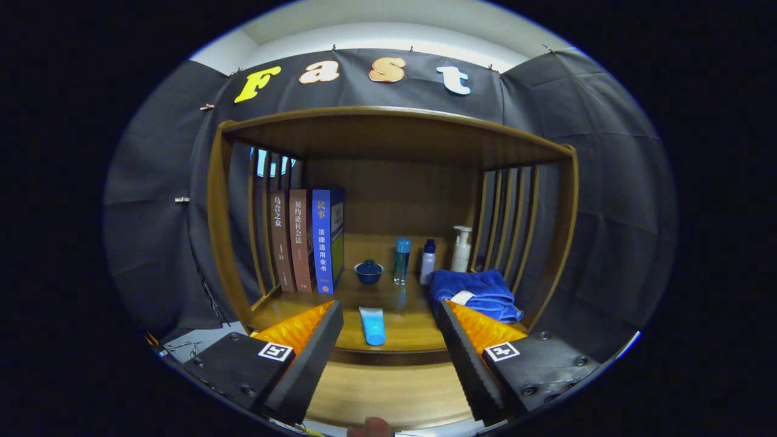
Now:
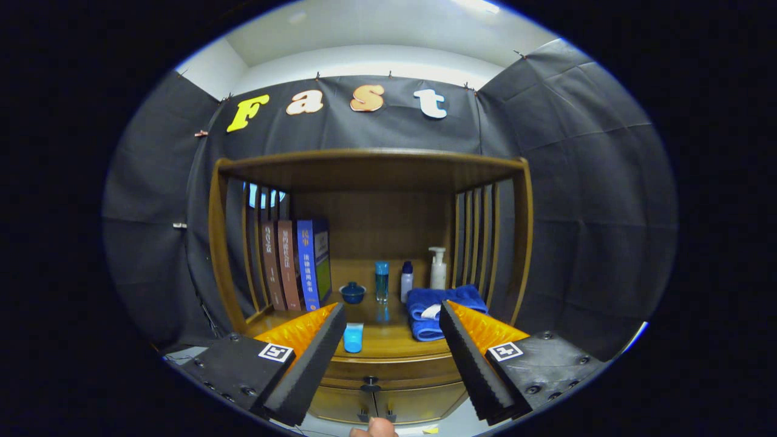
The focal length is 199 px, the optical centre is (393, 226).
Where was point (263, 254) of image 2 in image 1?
[271, 227]
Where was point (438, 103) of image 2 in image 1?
[462, 80]
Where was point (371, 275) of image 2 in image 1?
[390, 253]
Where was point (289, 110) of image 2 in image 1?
[302, 79]
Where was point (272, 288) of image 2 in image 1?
[281, 267]
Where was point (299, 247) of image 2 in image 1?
[313, 220]
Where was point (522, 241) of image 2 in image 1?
[562, 229]
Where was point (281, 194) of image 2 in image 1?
[294, 161]
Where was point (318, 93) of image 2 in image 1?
[334, 64]
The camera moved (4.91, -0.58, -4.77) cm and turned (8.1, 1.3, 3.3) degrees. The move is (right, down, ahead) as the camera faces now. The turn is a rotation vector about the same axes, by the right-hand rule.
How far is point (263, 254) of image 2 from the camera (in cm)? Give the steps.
Same point in image 1: (271, 227)
Lens distortion: too large to triangulate
Estimated depth ≈ 39.5 cm
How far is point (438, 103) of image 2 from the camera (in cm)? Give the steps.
Same point in image 1: (462, 80)
Lens distortion: too large to triangulate
Estimated depth ≈ 94.4 cm
